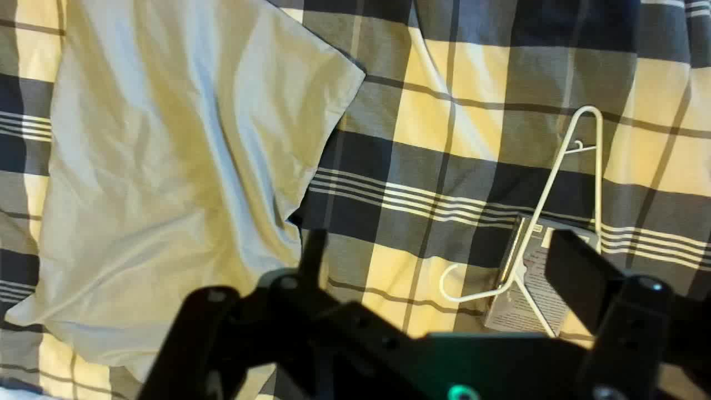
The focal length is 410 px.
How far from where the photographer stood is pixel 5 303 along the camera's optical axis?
2.531 feet

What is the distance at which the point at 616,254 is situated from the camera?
56.5 cm

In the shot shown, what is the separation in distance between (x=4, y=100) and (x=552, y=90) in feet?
2.738

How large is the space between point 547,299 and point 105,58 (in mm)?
732

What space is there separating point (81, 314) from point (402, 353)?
85.4cm

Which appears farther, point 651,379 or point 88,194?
point 88,194

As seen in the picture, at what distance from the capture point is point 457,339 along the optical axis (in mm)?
94

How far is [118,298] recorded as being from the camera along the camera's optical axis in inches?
28.64

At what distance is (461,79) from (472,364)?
1.688 feet

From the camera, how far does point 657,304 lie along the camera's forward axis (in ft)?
0.344

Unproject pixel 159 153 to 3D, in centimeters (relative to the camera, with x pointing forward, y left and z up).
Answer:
(64.2, 31.2, 7.7)

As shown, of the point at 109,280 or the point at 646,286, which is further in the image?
the point at 109,280

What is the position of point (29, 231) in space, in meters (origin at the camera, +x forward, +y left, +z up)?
(0.712, 0.572, -0.052)

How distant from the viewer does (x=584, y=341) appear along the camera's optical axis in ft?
1.955

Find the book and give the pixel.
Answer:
[536,267]

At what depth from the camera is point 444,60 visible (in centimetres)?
54.4

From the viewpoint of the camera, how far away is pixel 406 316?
642 millimetres
